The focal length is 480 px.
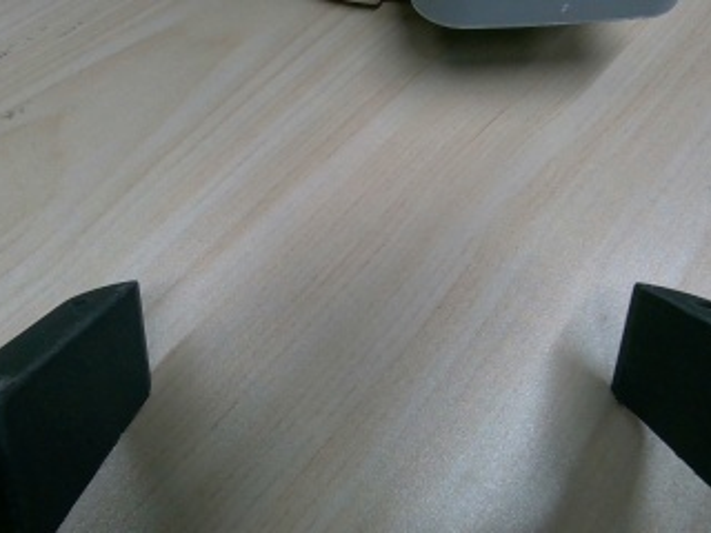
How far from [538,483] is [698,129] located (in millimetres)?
106

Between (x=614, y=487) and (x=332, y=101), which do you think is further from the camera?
(x=332, y=101)

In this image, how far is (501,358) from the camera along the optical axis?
103 mm

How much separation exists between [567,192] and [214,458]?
0.103 meters

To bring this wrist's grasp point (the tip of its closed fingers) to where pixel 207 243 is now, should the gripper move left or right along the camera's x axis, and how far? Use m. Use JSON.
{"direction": "left", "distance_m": 0.040}

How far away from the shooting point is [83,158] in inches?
4.81

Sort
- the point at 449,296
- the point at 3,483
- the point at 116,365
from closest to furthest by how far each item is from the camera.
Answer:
the point at 3,483, the point at 116,365, the point at 449,296

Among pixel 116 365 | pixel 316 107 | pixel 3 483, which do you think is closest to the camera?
pixel 3 483

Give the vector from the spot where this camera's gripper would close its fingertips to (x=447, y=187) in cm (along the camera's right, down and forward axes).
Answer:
(1.8, -2.7, 0.8)

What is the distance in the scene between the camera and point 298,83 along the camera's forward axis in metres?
0.136

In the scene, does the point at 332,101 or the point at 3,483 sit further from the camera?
the point at 332,101

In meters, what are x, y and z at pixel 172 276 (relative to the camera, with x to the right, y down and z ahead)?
(-0.042, 0.002, 0.109)

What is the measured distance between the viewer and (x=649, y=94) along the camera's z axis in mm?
139

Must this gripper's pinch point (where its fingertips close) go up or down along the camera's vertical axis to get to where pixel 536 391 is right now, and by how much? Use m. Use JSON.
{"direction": "down", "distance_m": 0.018}

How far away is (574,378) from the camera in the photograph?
0.102 metres

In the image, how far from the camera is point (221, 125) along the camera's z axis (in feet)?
0.422

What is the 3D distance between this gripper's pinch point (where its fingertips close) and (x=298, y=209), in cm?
2.9

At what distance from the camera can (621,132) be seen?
0.433 ft

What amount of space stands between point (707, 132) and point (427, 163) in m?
0.077

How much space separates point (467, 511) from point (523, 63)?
12.1 centimetres

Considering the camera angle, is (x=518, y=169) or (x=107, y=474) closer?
(x=107, y=474)

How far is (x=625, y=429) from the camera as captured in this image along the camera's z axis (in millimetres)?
97

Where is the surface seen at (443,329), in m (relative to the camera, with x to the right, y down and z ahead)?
(0.019, 0.014, 0.105)

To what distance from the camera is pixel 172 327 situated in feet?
0.339

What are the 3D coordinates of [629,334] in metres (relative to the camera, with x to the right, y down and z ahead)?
(0.047, 0.012, 0.084)

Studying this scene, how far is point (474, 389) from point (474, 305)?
0.019 meters

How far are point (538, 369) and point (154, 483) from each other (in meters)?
0.080
